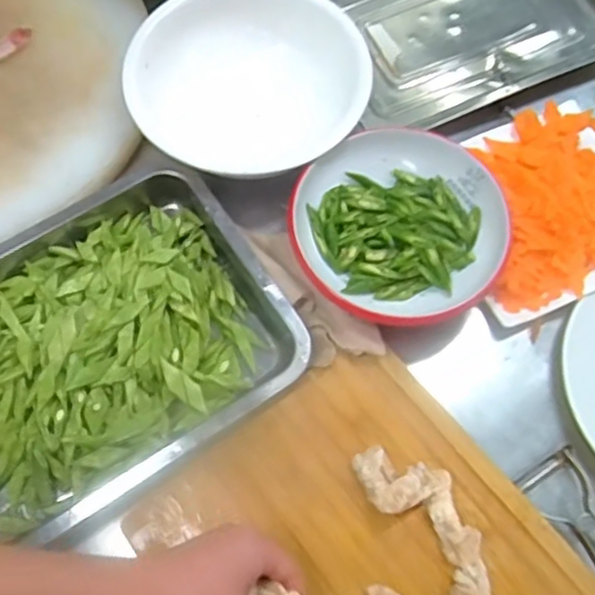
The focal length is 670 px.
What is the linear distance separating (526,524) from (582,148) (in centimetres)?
37.6

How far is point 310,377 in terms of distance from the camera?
60.2cm

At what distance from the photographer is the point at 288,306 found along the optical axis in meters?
0.618

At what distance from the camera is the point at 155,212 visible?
678mm

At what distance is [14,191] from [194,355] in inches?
9.91

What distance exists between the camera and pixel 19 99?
712 mm

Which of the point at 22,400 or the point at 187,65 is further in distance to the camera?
the point at 187,65

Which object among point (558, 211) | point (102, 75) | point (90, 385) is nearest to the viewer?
point (90, 385)

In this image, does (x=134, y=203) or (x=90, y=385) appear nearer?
(x=90, y=385)

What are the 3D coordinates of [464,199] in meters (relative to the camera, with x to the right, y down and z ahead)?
(0.164, -0.096, 0.660)

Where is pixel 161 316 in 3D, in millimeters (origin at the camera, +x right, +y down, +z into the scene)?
(-122, 17, 602)

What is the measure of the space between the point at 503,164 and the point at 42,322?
0.477 metres

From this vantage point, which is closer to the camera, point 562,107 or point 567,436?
point 567,436

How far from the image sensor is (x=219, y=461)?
57.5 centimetres

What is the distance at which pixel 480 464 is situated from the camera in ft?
1.911

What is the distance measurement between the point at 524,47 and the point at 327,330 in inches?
16.51

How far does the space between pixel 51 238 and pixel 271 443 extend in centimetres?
29.0

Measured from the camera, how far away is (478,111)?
72.7 cm

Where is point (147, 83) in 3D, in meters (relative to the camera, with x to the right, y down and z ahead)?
(-0.153, -0.218, 0.671)

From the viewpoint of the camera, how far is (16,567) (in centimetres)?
37.2

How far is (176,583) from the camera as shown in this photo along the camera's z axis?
15.81 inches

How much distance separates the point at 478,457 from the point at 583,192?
0.891ft

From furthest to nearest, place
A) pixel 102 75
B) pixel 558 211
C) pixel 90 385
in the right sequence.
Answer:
pixel 102 75 > pixel 558 211 > pixel 90 385
